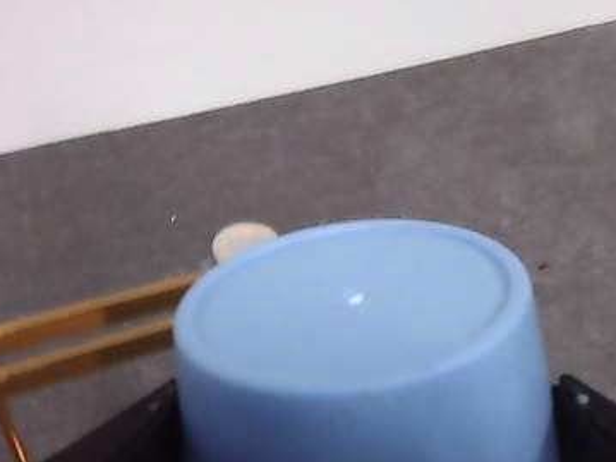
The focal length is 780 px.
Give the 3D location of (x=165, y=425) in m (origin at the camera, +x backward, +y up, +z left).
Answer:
(-0.118, -0.029, 0.021)

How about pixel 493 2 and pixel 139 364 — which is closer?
pixel 139 364

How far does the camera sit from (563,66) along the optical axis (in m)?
0.725

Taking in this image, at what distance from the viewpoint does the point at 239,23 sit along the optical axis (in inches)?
23.83

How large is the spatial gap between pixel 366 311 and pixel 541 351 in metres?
0.028

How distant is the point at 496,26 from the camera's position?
692 mm

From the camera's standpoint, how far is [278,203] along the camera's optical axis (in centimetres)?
55.3

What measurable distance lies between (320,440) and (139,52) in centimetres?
53.3

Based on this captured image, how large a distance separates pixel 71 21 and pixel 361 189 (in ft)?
0.762

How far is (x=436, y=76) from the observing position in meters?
0.710

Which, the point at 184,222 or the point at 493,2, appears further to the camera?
the point at 493,2

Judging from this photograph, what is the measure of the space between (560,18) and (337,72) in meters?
0.221

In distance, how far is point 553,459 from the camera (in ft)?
0.379

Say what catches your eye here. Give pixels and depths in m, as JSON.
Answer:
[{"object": "cup", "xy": [357, 401], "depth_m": 0.096}]

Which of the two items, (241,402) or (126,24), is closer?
(241,402)

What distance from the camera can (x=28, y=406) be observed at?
399 millimetres

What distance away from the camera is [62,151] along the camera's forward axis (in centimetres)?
63.1

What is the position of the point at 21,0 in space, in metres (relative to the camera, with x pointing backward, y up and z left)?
(-0.541, 0.153, 0.189)
